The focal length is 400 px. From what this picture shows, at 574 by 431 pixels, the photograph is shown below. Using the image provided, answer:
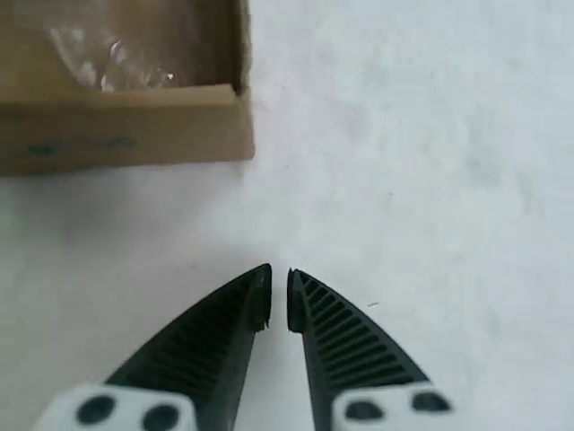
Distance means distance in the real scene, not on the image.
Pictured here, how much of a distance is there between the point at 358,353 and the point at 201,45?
0.124m

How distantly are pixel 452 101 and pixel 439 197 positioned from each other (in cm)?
4.4

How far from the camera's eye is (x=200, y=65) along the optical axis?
15.5cm

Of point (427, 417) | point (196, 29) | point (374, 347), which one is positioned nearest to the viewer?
point (427, 417)

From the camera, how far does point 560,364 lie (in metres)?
0.173

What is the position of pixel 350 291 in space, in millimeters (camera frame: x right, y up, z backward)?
(24, -32, -173)

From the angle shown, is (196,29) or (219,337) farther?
(196,29)

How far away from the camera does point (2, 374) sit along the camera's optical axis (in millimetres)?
158

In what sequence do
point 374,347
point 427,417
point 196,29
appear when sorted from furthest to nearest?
point 196,29 > point 374,347 > point 427,417

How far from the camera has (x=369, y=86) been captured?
0.599 feet

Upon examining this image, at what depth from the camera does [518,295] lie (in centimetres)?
17.6

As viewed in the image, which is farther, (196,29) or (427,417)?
(196,29)

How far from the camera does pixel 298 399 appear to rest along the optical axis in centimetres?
16.2

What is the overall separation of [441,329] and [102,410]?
0.140 meters

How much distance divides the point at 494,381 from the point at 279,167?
129 millimetres

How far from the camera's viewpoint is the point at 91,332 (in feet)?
0.532

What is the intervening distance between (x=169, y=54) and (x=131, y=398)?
12.6cm

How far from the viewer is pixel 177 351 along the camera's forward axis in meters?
0.094

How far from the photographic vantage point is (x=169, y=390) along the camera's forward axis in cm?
8.3

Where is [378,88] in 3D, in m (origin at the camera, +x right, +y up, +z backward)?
(0.038, 0.057, -0.183)

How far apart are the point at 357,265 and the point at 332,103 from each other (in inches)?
2.87

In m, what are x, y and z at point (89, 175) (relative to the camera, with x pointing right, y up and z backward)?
(-0.086, 0.017, -0.170)
